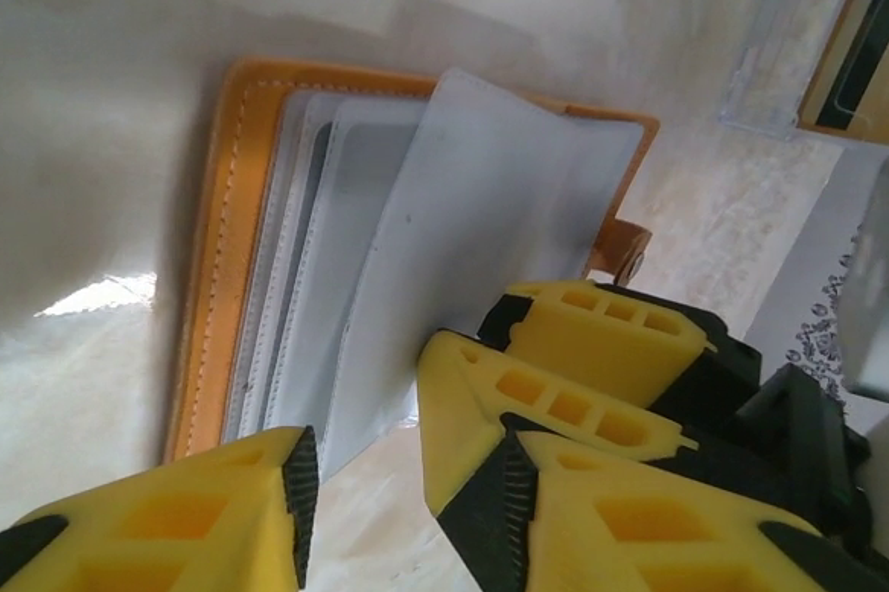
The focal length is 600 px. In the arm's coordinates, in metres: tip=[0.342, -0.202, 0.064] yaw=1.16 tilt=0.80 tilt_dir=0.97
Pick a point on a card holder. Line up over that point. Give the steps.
Card holder: at (212, 311)
Where the gripper would land: (264, 332)
Offset right in the picture ≈ -0.008 m
Offset up in the picture ≈ 0.008 m
Picture right, in the arm's axes = (cos(yaw), sin(yaw)) = (cos(1.16), sin(1.16)) = (0.399, 0.917)
Picture up, in the arm's axes = (-sin(yaw), cos(yaw)) = (-0.917, 0.399)
Move = offset right * picture right + offset up * picture up = -0.008 * (0.399, 0.917) + 0.008 * (-0.917, 0.399) = (-0.011, -0.004) m
Target = tip + move = (0.342, -0.202) + (-0.011, -0.004) = (0.331, -0.206) m
Distance to move = sqrt((-0.011)^2 + (-0.004)^2) = 0.012 m
Already lined up (within 0.02 m)? 0.012 < 0.02, so yes
